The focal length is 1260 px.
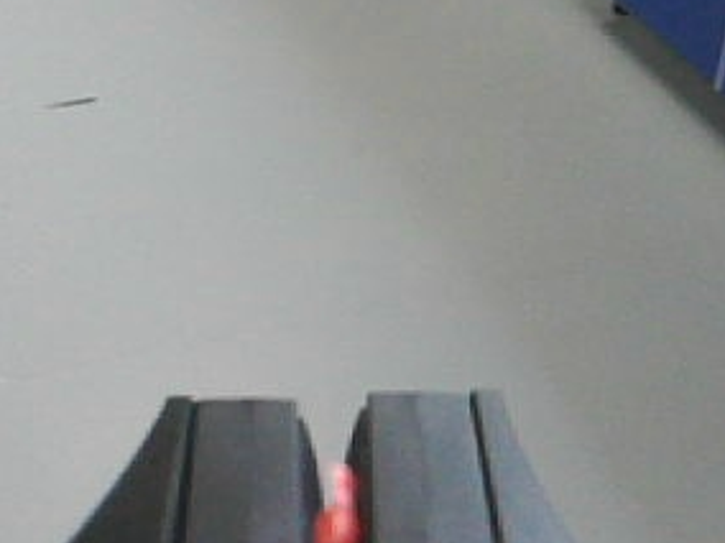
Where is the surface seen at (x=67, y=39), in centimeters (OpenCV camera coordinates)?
(-48.2, -38.0, 202.2)

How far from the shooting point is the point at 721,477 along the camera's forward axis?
1.380m

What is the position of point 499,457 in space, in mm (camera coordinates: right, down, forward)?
(12, 16, 109)

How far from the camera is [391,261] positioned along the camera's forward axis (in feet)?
5.340

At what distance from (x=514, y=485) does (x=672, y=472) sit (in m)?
1.334

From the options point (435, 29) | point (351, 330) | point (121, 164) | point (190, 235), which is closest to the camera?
point (351, 330)

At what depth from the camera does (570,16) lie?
2.091 metres

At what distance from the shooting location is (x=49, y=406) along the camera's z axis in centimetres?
144.1

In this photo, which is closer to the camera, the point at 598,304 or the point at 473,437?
the point at 473,437

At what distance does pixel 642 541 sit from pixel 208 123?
35.02 inches

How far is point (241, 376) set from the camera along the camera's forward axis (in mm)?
1480

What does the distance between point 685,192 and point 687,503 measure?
1.744ft

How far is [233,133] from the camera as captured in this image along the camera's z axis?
183.1cm

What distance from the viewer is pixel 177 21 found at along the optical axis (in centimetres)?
206.8

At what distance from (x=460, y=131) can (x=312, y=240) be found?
0.328 meters

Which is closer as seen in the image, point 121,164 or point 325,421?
point 325,421

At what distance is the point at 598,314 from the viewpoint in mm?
1560

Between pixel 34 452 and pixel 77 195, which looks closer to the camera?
pixel 34 452

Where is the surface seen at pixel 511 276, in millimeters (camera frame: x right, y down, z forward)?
(190, 6, 1610)

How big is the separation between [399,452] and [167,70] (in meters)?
1.909

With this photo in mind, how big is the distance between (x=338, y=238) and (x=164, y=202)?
0.249 meters

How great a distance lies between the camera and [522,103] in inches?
74.72

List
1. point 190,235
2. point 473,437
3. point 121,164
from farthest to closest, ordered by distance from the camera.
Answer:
point 121,164 → point 190,235 → point 473,437
